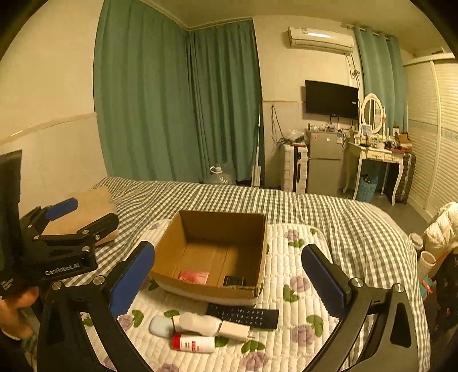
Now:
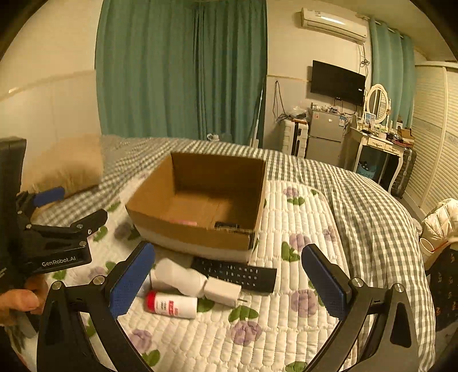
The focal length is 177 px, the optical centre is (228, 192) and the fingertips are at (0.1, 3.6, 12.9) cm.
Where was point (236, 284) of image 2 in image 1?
[245, 325]
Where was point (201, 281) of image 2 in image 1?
[217, 324]
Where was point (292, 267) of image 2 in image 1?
[293, 306]
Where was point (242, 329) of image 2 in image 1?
[252, 358]
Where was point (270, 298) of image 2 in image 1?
[274, 333]
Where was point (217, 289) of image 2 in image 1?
[230, 330]
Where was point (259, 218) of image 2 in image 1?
[262, 268]
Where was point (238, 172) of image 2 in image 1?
[241, 226]
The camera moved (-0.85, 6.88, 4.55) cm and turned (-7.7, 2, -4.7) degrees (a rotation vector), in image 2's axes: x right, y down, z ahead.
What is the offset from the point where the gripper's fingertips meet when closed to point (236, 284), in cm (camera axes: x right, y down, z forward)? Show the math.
Match in image 1: (245, 325)
Lens distortion: too large to triangulate
Depth by eye ≈ 23.1 cm
Right of the camera ≈ 1.1 cm
Down from the camera ≈ 13.4 cm
Offset = (right, down, depth) − fingertips = (1.1, 13.4, 23.1) − (0.1, 3.6, 12.9) = (1.0, 9.8, 10.2) cm
Between the fingers? no
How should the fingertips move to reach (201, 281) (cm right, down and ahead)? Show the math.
Match in image 1: (217, 324)
Lens distortion: too large to triangulate
Depth by eye ≈ 23.8 cm
Right of the camera ≈ -4.0 cm
Down from the camera ≈ 13.2 cm
Offset = (right, down, depth) − fingertips = (-4.0, 13.2, 23.8) − (0.1, 3.6, 12.9) = (-4.1, 9.6, 10.9) cm
Between the fingers? no
